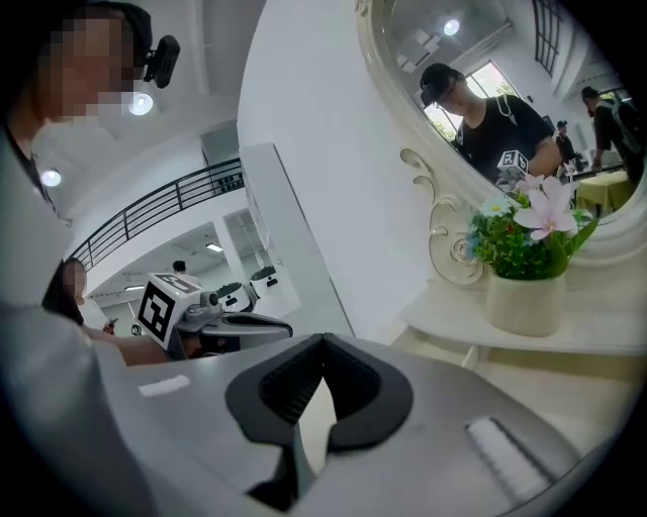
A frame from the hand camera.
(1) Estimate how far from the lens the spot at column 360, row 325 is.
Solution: 906 millimetres
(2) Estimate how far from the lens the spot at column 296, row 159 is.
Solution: 755 millimetres
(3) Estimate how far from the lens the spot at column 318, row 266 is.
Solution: 1024 millimetres
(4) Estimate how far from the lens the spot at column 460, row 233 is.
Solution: 227 millimetres
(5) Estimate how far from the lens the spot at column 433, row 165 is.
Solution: 218 millimetres
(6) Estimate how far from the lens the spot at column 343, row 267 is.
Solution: 806 millimetres
